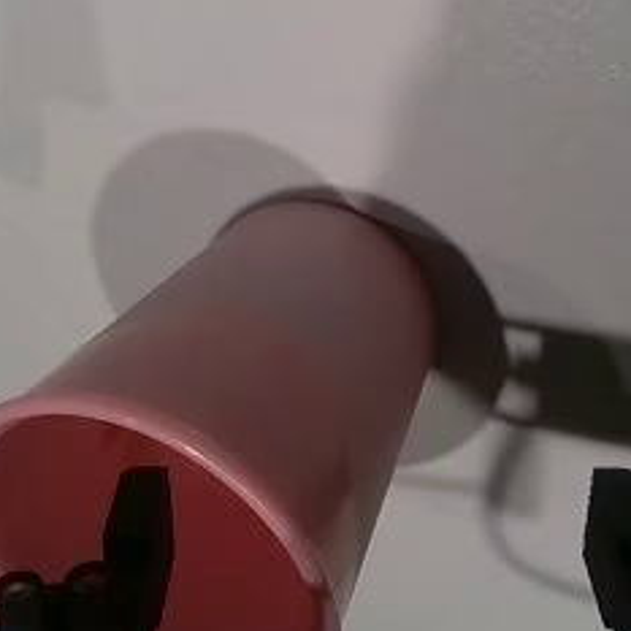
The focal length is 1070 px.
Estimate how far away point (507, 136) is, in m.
0.20
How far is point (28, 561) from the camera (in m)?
0.18
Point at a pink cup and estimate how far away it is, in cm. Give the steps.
Position in the image: (264, 377)
Edges: (114, 324), (340, 618)
Apparent span = sqrt((340 - 114)**2 + (618 - 324)**2) = 371 px
Physical span ~ 5.7 cm
Depth = focal length * physical span / apparent span = 1070 * 5.7 / 371 = 16.4 cm
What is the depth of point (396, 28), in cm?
19.5
